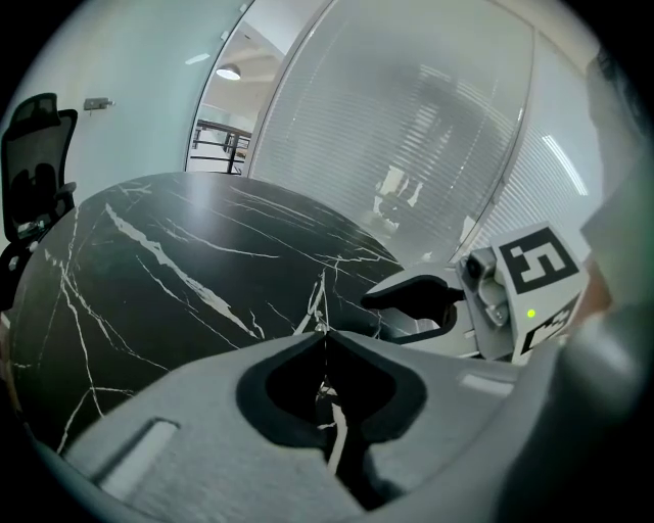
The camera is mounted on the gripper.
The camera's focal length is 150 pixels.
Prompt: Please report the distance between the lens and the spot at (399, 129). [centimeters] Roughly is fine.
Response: 47 cm

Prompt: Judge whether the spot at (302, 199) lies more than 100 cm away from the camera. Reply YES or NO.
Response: NO

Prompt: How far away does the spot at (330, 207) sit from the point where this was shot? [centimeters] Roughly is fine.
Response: 67 cm

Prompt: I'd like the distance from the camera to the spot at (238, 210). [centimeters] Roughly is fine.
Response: 29 cm

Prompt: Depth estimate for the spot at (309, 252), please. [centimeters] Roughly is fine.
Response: 28 cm

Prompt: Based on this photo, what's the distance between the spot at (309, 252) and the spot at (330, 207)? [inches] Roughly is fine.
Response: 18 in

